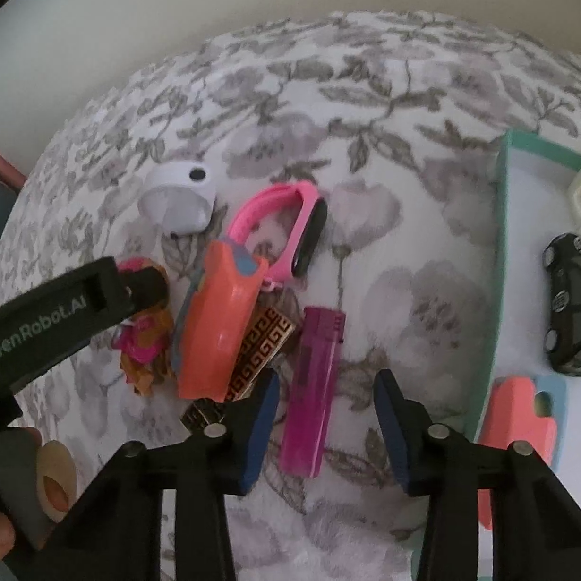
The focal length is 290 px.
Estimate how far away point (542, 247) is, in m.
0.125
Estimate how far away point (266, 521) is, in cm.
12.1
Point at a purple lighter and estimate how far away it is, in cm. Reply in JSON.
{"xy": [313, 381], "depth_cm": 12.8}
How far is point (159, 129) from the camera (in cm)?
23.4
